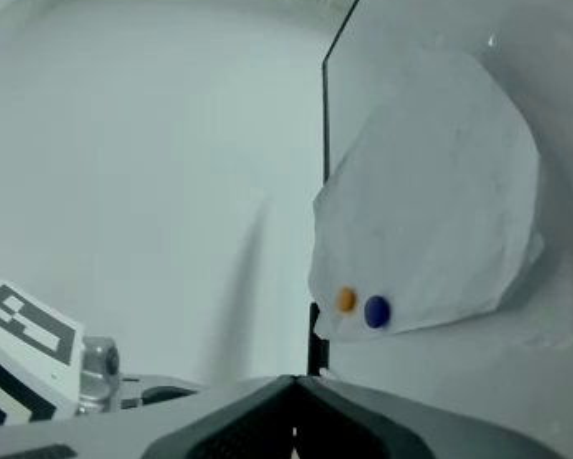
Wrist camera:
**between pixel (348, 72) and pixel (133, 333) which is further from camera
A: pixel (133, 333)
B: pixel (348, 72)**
A

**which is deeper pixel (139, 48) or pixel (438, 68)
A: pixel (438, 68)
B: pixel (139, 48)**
B

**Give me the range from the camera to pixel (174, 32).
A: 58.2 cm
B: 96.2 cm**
B

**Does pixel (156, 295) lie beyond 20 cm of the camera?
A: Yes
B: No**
A

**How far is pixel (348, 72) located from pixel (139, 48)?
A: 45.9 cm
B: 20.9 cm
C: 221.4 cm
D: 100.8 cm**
D

